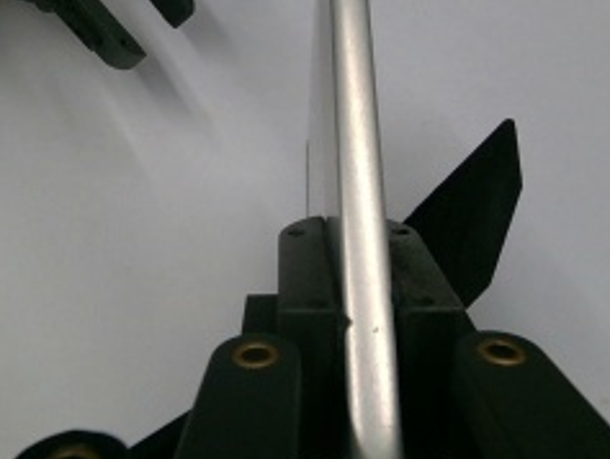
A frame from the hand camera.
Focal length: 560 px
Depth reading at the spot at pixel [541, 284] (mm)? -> Close to 283mm.
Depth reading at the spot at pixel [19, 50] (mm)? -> Close to 330mm.
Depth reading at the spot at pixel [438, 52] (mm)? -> Close to 333mm.
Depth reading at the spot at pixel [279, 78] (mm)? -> Close to 325mm.
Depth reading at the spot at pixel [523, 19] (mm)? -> Close to 343mm.
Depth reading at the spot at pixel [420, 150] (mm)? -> Close to 309mm.
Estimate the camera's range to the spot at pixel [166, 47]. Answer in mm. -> Maybe 332mm.
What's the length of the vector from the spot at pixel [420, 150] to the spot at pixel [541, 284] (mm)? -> It's about 94mm.
